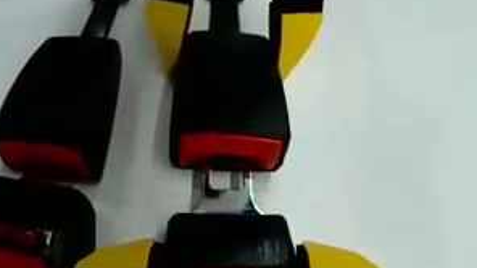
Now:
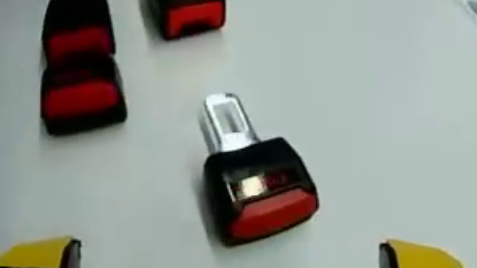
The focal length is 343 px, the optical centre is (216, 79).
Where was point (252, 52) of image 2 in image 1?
[309, 226]
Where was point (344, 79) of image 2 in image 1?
out of view
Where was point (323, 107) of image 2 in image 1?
out of view
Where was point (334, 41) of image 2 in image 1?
[433, 218]
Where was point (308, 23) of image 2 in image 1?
[408, 178]
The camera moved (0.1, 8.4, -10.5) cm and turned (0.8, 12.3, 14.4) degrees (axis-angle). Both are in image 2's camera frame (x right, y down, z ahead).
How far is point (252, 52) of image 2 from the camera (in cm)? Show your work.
Match in image 1: (309, 226)
Lens distortion: too large to triangulate
Depth ≈ 26.2 cm
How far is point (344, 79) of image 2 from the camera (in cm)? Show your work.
Match in image 1: out of view, so can't triangulate
Depth ≈ 25.2 cm
